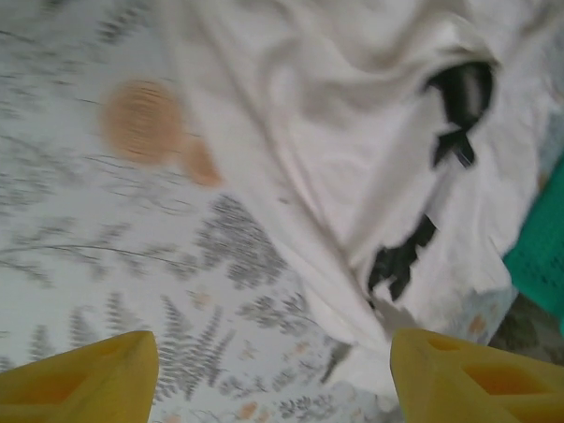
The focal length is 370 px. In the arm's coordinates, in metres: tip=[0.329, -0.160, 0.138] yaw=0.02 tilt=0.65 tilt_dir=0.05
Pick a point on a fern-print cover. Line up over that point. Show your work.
Fern-print cover: at (91, 248)
Where the gripper would land: (125, 201)
Gap right in the image: about -0.021 m
Gap up in the image: about -0.020 m
Image right, in the arm's axes = (cos(yaw), sin(yaw)) = (cos(0.02), sin(0.02)) = (1.000, 0.020)
Image up, in the arm's axes = (-sin(yaw), cos(yaw)) = (-0.020, 1.000)
Move = gap right * image right + gap up * image up = -0.021 * (1.000, 0.020) + (-0.020) * (-0.020, 1.000) = (-0.021, -0.020) m
Target = tip + move = (0.329, -0.160) + (-0.021, -0.020) = (0.308, -0.180) m
Distance to move = sqrt((-0.021)^2 + (-0.020)^2) = 0.029 m
Lined up to begin with (within 0.02 m)? 0.029 >= 0.02, so no
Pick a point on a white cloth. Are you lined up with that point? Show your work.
White cloth: at (303, 80)
Where the gripper would land: (125, 201)
Gap right in the image: about 0.114 m
Gap up in the image: about 0.051 m
Image right, in the arm's axes = (cos(yaw), sin(yaw)) = (cos(0.02), sin(0.02)) = (1.000, 0.020)
Image up, in the arm's axes = (-sin(yaw), cos(yaw)) = (-0.020, 1.000)
Move = gap right * image right + gap up * image up = 0.114 * (1.000, 0.020) + 0.051 * (-0.020, 1.000) = (0.113, 0.053) m
Target = tip + move = (0.329, -0.160) + (0.113, 0.053) = (0.442, -0.107) m
Distance to move = sqrt(0.113^2 + 0.053^2) = 0.125 m
Lined up (within 0.02 m)? 0.125 >= 0.02, so no
